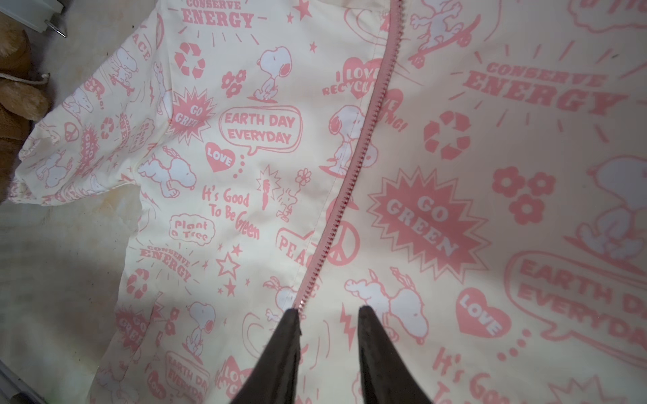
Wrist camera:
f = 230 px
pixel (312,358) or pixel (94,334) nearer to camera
Pixel (312,358)

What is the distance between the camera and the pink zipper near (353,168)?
Approximately 167 millimetres

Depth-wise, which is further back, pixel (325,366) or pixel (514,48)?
Pixel (325,366)

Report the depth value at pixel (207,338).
Approximately 217 millimetres

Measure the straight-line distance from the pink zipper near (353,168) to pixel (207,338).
Approximately 205 millimetres

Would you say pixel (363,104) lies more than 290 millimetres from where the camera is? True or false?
False

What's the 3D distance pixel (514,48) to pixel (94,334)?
Approximately 520 millimetres

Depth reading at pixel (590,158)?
Approximately 116 millimetres

